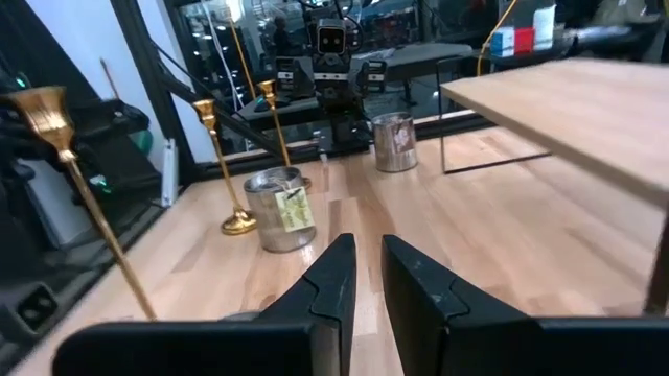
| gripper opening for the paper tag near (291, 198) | 3.5 cm |
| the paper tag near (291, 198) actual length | 5.0 cm |
